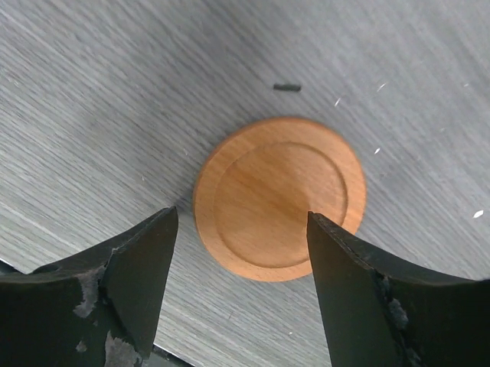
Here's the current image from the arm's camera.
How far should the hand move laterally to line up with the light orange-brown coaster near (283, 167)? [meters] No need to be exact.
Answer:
Around 0.02 meters right.
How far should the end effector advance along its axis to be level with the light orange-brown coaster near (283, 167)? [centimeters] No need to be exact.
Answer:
The light orange-brown coaster near (283, 167): 2 centimeters.
